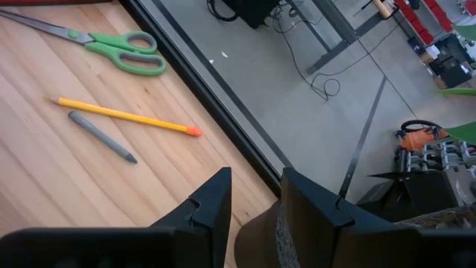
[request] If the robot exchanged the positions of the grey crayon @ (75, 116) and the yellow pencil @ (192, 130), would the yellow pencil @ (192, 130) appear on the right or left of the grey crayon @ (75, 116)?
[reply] Left
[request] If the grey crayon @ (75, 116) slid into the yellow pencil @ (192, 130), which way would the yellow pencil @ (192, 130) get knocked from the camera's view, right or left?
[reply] Right
